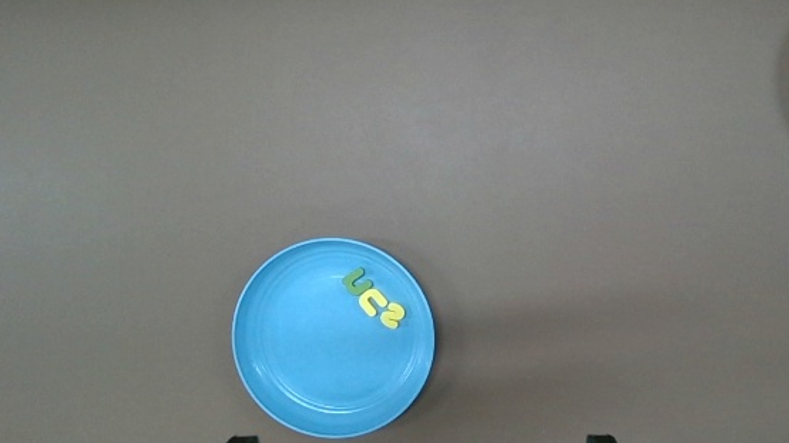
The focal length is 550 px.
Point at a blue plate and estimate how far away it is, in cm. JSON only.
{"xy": [333, 324], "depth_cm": 55.4}
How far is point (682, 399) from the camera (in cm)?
56.2
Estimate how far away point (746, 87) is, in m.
0.545
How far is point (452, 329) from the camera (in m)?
0.561
